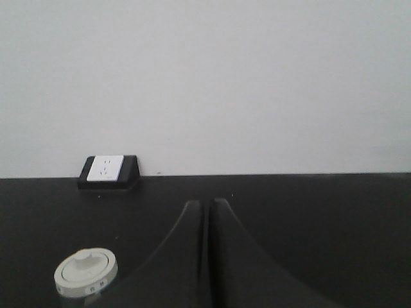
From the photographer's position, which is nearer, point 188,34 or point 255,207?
point 255,207

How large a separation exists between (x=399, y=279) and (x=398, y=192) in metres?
0.31

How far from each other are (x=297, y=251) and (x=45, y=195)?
67.0 cm

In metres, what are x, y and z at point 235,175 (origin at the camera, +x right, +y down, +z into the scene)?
(0.087, 0.088, 0.896)

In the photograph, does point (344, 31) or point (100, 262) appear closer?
point (100, 262)

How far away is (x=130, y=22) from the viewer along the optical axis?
79.9 centimetres

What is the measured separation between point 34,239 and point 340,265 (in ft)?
1.95

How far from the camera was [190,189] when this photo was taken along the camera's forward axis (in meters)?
0.83

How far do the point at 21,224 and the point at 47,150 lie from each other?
0.29 m

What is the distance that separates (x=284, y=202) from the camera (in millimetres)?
722

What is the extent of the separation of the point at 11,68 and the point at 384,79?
0.98 m

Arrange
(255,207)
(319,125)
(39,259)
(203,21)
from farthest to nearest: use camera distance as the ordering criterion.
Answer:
(319,125) → (203,21) → (255,207) → (39,259)

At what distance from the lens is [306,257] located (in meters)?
0.54

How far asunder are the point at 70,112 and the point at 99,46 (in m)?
0.21

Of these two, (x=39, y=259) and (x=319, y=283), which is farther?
(x=39, y=259)

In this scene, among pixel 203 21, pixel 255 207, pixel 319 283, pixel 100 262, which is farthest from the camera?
pixel 203 21

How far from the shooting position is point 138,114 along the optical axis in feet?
2.89

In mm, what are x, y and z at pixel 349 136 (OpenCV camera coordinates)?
(377, -20, 833)

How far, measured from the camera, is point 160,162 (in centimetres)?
92.2

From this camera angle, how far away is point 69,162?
3.151 ft

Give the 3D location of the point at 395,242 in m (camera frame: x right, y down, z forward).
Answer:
(0.338, 0.174, 0.564)

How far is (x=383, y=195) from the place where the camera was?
2.362ft

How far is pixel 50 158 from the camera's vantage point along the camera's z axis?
3.170 ft
